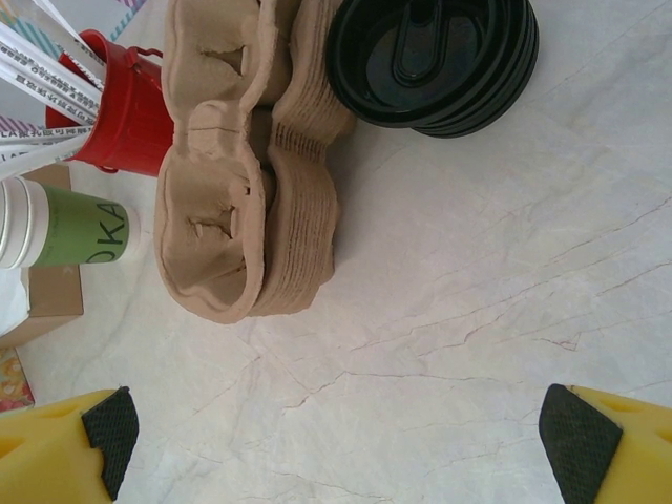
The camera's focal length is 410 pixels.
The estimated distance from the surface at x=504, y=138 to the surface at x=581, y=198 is 0.055 meters.
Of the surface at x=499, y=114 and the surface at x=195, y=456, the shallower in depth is the surface at x=499, y=114.
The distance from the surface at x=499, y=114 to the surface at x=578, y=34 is 0.061 meters.
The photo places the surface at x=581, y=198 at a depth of 0.219 meters.
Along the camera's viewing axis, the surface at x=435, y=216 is 0.264 meters out.
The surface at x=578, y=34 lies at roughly 0.224 meters from the camera.
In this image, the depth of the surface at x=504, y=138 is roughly 0.243 meters.
